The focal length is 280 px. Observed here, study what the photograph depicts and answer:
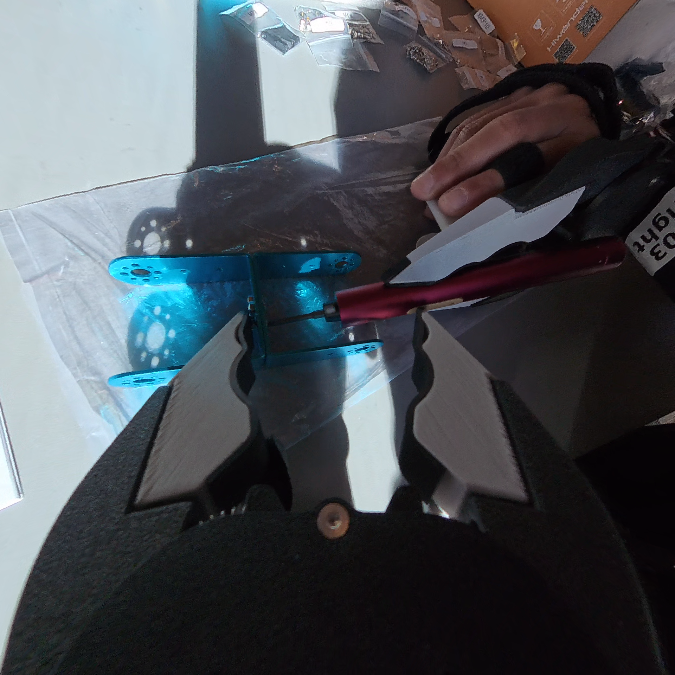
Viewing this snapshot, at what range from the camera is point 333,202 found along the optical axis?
20.0cm

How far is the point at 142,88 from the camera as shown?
18.8 centimetres

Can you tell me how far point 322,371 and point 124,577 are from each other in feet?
0.387

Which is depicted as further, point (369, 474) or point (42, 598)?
point (369, 474)

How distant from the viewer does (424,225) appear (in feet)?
0.711

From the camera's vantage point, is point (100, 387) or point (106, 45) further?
point (106, 45)

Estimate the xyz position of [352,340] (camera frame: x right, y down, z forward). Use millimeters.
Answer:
(9, 2, 170)

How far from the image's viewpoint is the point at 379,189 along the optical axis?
215 mm

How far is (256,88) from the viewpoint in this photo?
8.47 inches

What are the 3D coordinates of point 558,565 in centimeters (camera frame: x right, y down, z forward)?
(3.9, 4.0, 4.9)

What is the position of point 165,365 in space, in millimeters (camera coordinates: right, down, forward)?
(-85, 14, 140)

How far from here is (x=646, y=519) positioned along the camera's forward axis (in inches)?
7.23

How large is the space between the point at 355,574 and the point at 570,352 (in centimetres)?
24.4

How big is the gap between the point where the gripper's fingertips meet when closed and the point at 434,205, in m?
0.080

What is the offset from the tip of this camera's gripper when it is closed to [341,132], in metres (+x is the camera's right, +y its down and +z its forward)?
(0.003, -0.148, 0.072)

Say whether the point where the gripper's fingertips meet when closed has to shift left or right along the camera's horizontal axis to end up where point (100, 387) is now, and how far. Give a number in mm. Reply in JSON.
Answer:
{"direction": "left", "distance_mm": 109}

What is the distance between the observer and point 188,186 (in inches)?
6.87

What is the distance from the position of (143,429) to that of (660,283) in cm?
25.5

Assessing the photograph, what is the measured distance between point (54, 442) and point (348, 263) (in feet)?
0.530

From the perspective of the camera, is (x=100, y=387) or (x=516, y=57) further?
(x=516, y=57)

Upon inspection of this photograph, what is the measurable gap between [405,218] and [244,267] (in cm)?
13.0

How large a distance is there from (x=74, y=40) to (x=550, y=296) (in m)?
0.382

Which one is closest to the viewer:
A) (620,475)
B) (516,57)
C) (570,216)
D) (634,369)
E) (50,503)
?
(50,503)

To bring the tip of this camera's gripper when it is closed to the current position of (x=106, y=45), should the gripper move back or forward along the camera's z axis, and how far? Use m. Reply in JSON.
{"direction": "forward", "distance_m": 0.038}

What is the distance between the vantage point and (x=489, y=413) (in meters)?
0.078

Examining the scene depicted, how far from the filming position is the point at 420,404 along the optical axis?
0.264 feet

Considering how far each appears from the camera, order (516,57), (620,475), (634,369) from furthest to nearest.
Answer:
(516,57)
(634,369)
(620,475)
